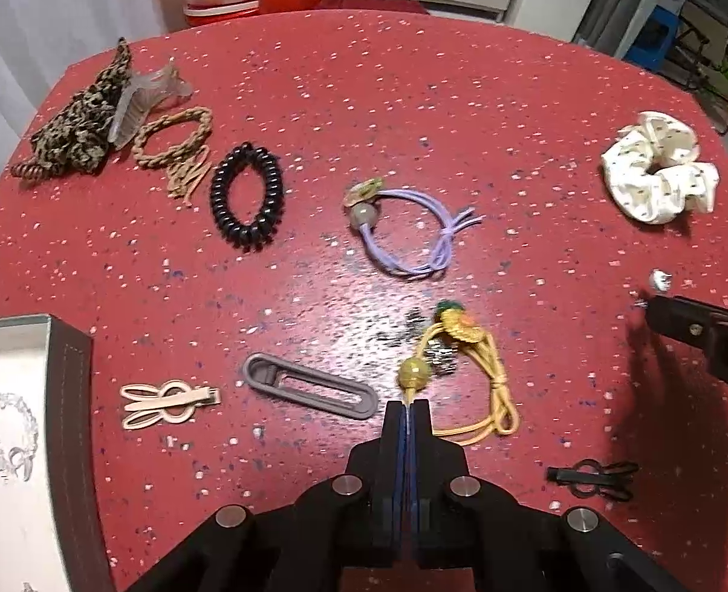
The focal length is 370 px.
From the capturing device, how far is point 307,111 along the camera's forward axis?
0.710 feet

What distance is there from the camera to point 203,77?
0.783ft

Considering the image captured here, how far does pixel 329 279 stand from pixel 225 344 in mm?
56

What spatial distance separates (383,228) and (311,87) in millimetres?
128

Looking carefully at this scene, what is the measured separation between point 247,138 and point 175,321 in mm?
117

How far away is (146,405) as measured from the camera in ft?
0.48

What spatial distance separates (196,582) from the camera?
46mm

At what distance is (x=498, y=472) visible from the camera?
13.9 cm

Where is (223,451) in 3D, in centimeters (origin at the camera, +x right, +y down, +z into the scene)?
(-6.2, 6.5, 14.3)

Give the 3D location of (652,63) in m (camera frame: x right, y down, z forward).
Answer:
(1.303, -1.141, 1.109)

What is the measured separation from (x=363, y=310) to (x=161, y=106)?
22.2 cm

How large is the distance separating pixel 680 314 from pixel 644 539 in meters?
0.12

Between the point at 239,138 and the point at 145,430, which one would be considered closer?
the point at 145,430

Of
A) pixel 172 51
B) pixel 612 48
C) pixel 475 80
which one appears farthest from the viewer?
pixel 612 48

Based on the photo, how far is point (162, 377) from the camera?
0.15 m

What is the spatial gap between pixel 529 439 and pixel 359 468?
9.9 centimetres

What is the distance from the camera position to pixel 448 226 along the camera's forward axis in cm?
17.7

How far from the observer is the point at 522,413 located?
0.489 feet

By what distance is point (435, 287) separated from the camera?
0.561 ft

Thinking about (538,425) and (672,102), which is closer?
(538,425)

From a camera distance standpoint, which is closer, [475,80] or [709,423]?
[709,423]

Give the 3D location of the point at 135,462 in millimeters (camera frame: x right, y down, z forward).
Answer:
(-110, 74, 139)

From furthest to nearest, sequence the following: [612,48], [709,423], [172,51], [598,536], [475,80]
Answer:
[612,48] > [172,51] > [475,80] > [709,423] > [598,536]
